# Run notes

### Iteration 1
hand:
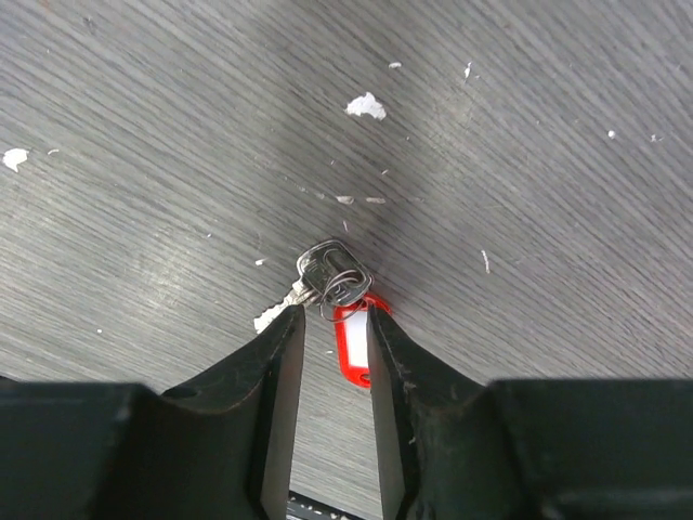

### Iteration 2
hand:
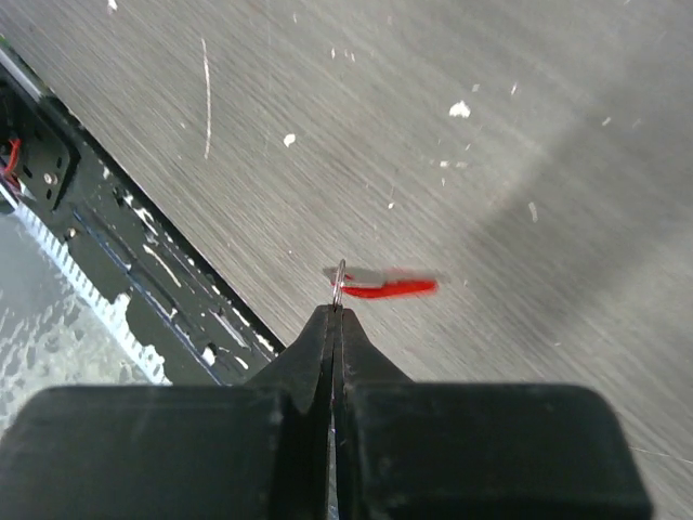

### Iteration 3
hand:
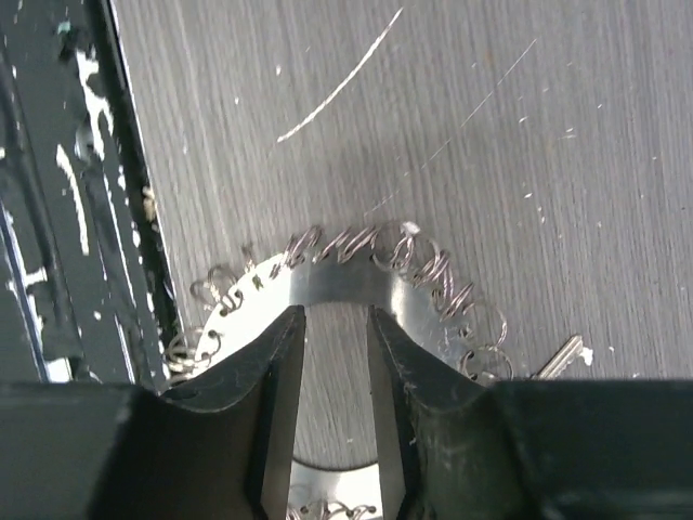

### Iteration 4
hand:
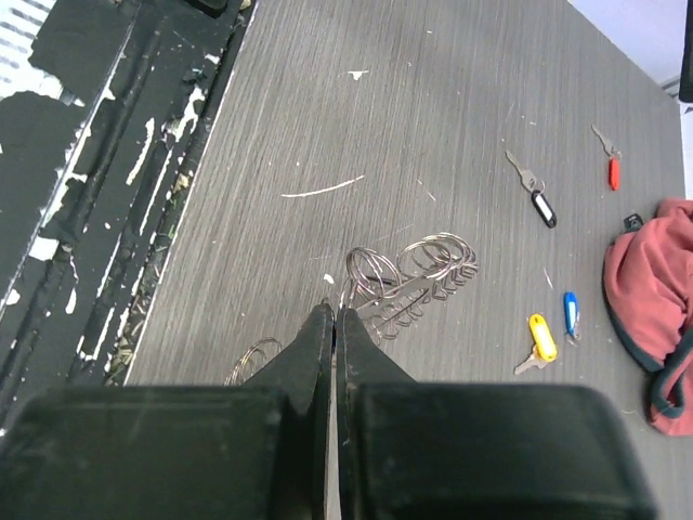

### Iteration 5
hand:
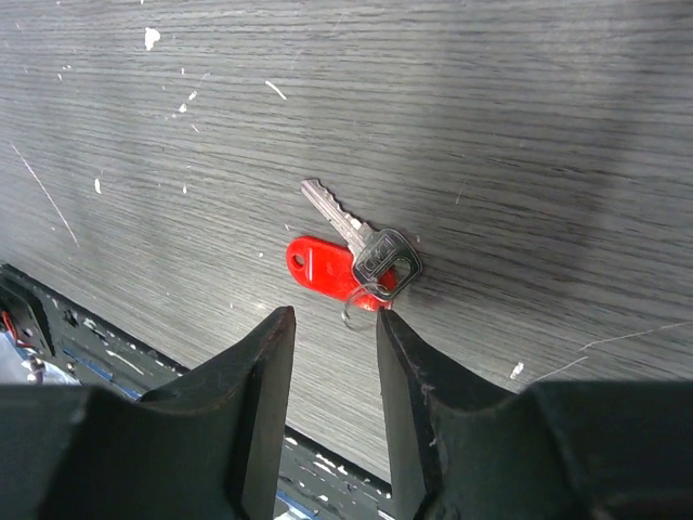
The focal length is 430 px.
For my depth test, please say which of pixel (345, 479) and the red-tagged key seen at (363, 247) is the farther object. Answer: Comparing pixel (345, 479) with the red-tagged key seen at (363, 247), the object at greater depth is pixel (345, 479).
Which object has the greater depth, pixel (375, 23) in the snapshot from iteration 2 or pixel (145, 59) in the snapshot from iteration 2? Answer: Of the pair pixel (375, 23) in the snapshot from iteration 2 and pixel (145, 59) in the snapshot from iteration 2, the one farther out is pixel (145, 59) in the snapshot from iteration 2.
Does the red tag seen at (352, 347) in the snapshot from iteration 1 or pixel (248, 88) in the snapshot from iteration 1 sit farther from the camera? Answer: Comparing the red tag seen at (352, 347) in the snapshot from iteration 1 with pixel (248, 88) in the snapshot from iteration 1, the object at greater depth is the red tag seen at (352, 347) in the snapshot from iteration 1.
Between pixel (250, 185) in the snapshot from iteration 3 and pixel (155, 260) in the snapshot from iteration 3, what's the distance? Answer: Pixel (250, 185) in the snapshot from iteration 3 and pixel (155, 260) in the snapshot from iteration 3 sit about 2.3 inches from each other.
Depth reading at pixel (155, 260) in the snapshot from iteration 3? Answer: Pixel (155, 260) in the snapshot from iteration 3 is at a depth of 8.0 inches.
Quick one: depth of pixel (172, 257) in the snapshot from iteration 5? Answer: As far as I can tell, pixel (172, 257) in the snapshot from iteration 5 is 9.0 inches from the camera.
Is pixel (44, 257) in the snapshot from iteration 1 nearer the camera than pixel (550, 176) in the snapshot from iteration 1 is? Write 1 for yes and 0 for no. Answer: 0
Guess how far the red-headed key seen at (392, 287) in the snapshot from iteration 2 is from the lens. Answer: Seen from the camera, the red-headed key seen at (392, 287) in the snapshot from iteration 2 lies at a depth of 10.1 inches.
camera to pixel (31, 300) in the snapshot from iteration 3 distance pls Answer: From where the picture was taken, pixel (31, 300) in the snapshot from iteration 3 is about 7.9 inches away.
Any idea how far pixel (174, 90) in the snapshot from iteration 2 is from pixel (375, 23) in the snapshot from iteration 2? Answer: A straight line from pixel (174, 90) in the snapshot from iteration 2 to pixel (375, 23) in the snapshot from iteration 2 would be 6.2 inches long.
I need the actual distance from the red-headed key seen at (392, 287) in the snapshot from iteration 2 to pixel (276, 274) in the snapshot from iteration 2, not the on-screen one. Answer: distance from the red-headed key seen at (392, 287) in the snapshot from iteration 2 to pixel (276, 274) in the snapshot from iteration 2 is roughly 3.3 inches
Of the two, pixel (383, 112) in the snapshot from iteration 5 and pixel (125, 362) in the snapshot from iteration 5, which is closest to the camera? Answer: Checking pixel (383, 112) in the snapshot from iteration 5 against pixel (125, 362) in the snapshot from iteration 5, the one with less depth is pixel (383, 112) in the snapshot from iteration 5.
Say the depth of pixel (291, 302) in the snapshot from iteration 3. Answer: Along the camera's viewing axis, pixel (291, 302) in the snapshot from iteration 3 is 7.9 inches out.
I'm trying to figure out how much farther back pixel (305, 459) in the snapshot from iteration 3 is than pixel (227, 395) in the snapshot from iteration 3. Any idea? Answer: How much farther pixel (305, 459) in the snapshot from iteration 3 is than pixel (227, 395) in the snapshot from iteration 3 from the camera: 5.4 inches.
